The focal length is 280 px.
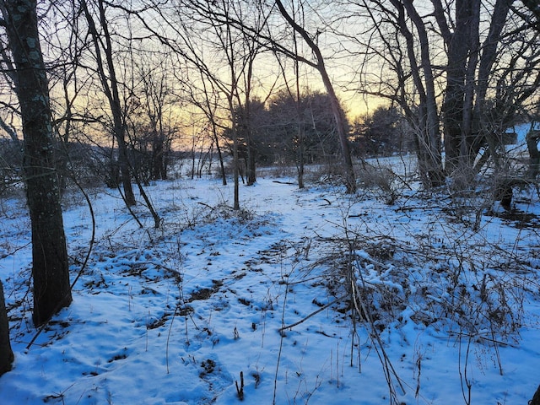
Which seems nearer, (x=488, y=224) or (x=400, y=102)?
(x=488, y=224)

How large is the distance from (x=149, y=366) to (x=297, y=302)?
1553mm

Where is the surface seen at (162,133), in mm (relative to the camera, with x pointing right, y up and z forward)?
(-7974, 5097, 20516)

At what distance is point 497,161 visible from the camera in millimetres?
5168

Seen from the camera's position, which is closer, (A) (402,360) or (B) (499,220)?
(A) (402,360)

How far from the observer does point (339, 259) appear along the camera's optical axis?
3.61m

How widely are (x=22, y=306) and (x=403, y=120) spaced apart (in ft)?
31.4

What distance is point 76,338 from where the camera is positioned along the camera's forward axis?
2.45 m

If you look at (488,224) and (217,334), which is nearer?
(217,334)

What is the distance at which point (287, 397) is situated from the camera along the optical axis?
6.03 feet

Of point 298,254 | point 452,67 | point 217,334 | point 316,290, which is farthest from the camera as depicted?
point 452,67

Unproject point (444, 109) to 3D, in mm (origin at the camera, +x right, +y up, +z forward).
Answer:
(4962, 2655, 7883)

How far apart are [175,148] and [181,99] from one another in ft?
42.6

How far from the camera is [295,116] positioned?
13891mm

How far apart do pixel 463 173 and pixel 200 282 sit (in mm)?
5172

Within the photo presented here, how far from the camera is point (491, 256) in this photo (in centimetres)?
348

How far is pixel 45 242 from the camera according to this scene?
253 cm

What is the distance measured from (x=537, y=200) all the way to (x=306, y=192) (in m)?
6.95

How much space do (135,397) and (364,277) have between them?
233 centimetres

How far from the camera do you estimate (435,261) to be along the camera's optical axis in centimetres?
337

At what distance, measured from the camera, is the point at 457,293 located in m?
2.83

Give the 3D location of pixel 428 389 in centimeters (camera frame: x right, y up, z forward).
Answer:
(106, -125, 185)

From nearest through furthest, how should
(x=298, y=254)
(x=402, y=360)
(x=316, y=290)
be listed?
(x=402, y=360) < (x=316, y=290) < (x=298, y=254)
